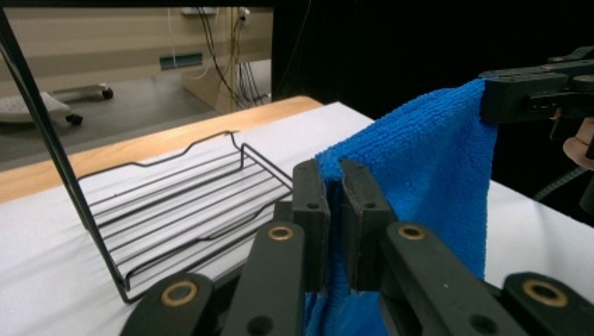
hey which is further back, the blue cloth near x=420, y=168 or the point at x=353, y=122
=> point at x=353, y=122
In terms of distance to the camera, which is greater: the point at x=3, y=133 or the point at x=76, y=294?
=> point at x=3, y=133
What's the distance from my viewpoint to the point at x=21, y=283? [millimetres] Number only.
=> 265
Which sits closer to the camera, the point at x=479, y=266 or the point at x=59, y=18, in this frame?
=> point at x=479, y=266
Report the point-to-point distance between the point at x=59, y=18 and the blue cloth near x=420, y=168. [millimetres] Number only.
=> 1416
